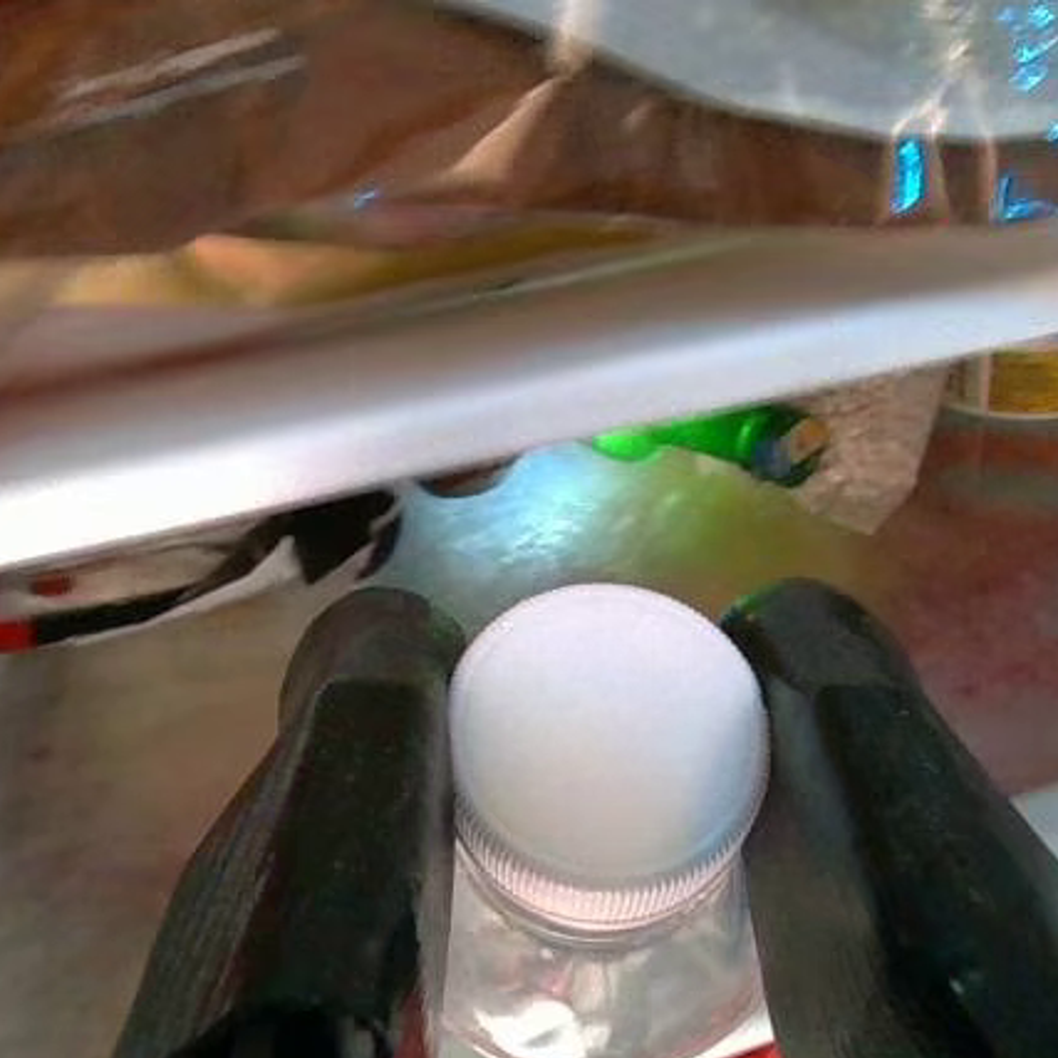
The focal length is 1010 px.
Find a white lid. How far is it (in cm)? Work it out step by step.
Position in the image: (608, 724)
Edge pixels: (609, 585), (609, 927)
Size in the image = 927 - 585 = 342 px
Real size ≈ 2.9 cm
Distance from the camera = focal length * real size / size in the image = 1010 * 2.9 / 342 = 8.6 cm
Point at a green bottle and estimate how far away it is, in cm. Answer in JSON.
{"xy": [774, 439], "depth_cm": 37.3}
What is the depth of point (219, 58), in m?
0.092
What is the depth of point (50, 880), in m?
0.282
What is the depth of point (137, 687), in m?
0.356
